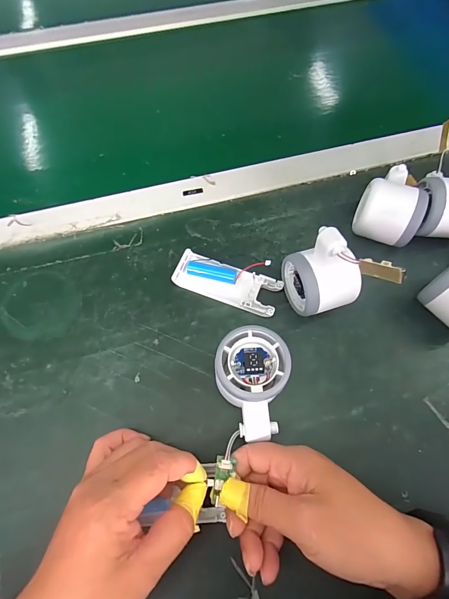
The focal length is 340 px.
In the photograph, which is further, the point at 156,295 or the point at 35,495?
the point at 156,295

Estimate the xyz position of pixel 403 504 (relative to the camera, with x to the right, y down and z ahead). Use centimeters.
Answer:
(14.1, 16.1, 26.4)

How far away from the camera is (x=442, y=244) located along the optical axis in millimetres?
361

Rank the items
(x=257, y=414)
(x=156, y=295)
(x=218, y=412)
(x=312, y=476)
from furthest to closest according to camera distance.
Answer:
(x=156, y=295) → (x=218, y=412) → (x=257, y=414) → (x=312, y=476)

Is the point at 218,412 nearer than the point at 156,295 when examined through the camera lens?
Yes

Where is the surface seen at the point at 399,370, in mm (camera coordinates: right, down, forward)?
(161, 66, 309)

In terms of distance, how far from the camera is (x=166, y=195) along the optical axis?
1.265 feet

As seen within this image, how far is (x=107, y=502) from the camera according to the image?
196mm

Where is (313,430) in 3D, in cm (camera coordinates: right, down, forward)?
(7.6, 11.2, 28.7)

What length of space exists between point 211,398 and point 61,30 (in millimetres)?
611

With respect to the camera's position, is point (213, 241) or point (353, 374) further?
point (213, 241)

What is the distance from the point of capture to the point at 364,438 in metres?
0.284

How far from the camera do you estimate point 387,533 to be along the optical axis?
0.196 meters

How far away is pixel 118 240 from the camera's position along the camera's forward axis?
36.4cm

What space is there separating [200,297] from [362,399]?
0.176 m

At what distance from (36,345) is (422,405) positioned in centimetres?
35.6

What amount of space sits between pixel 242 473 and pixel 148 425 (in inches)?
3.59

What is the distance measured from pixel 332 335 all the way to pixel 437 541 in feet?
0.549

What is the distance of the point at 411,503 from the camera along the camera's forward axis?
26.3cm

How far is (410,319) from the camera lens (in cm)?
32.7

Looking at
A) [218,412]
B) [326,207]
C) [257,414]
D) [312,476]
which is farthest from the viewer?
[326,207]

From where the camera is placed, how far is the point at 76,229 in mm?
367

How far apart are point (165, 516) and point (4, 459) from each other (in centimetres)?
15.6
